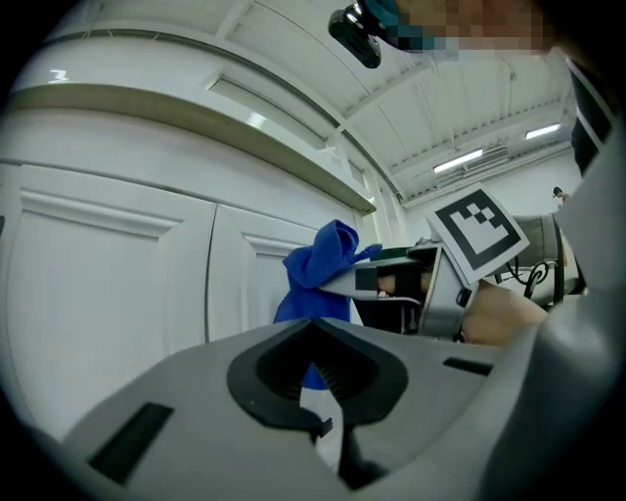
Operator: How far off is pixel <384, 137> from whoever took this picture? Roughly is fine.
Robot: 2014 millimeters
Operator: What is the distance between the cloth near <318, 270> and pixel <194, 178>, measured point to point? Roughly is fine.
Robot: 166 millimeters
Operator: Camera distance of pixel <335, 330>? Roughly is fine.
Robot: 87 millimeters
Operator: Is pixel <321, 322> in excess of 50 millimeters from the lens?
Robot: yes
Operator: distance from pixel <421, 153> to pixel <298, 242>? Roughly is fine.
Robot: 3554 millimeters
Operator: What is the distance between the camera and pixel <421, 153>? Roughly is fine.
Robot: 2239 millimeters
